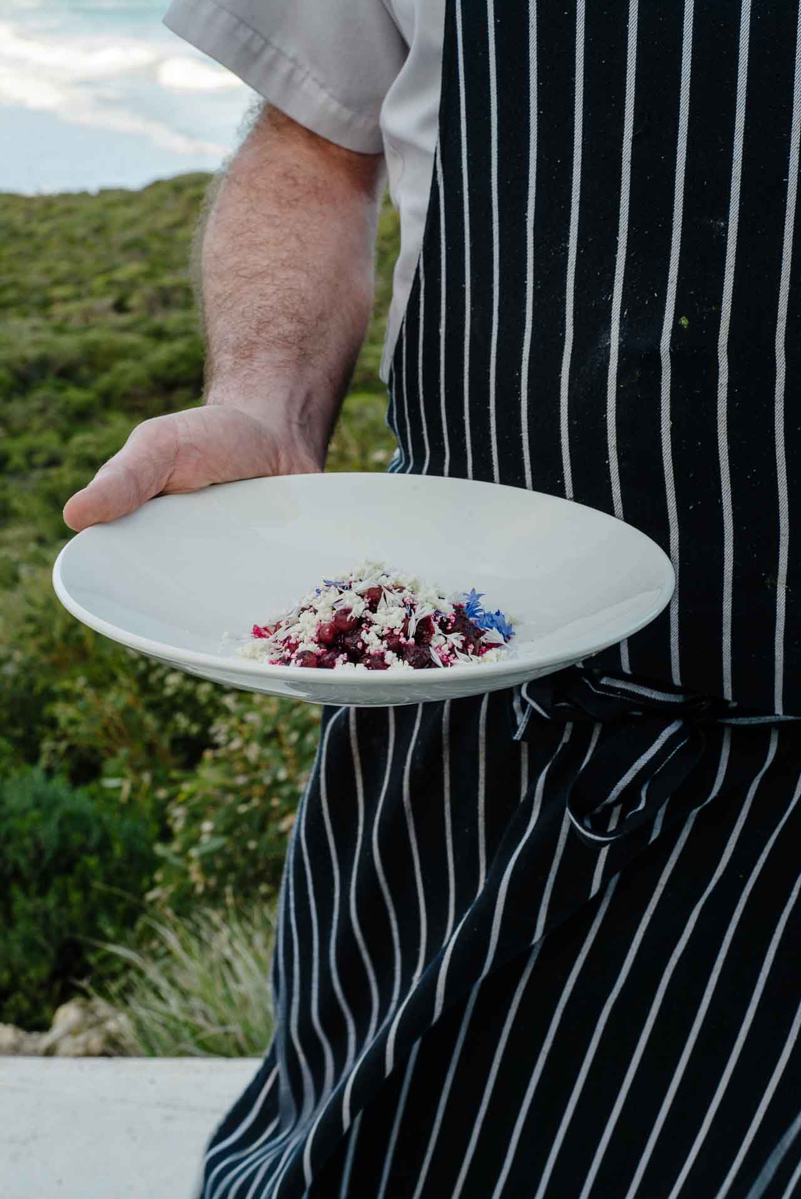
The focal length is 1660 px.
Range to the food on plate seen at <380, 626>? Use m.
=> It's roughly 0.760 m from the lens.
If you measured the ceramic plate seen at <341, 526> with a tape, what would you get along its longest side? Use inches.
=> close to 11.6 in
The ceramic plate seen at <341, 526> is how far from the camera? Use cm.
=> Around 83.5 cm.
